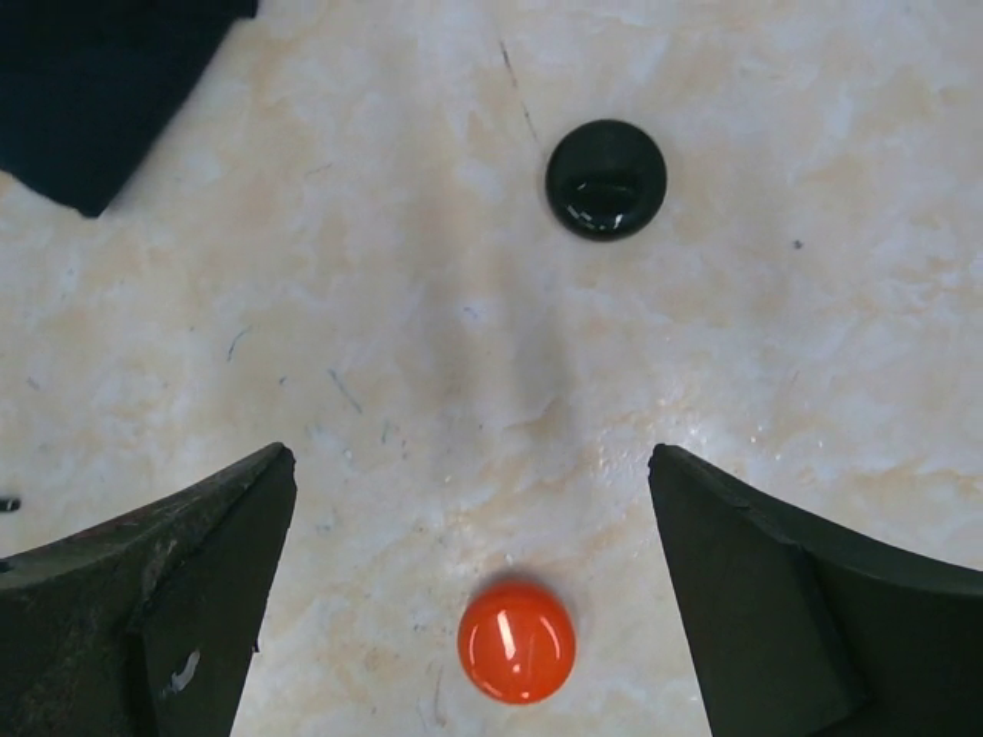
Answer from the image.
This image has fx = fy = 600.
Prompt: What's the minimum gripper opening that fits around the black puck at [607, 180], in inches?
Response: 2 inches

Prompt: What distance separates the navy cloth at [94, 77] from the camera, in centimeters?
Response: 25 centimeters

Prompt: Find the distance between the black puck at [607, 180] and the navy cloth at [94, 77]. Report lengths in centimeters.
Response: 22 centimeters

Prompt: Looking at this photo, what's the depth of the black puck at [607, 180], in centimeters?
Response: 24 centimeters

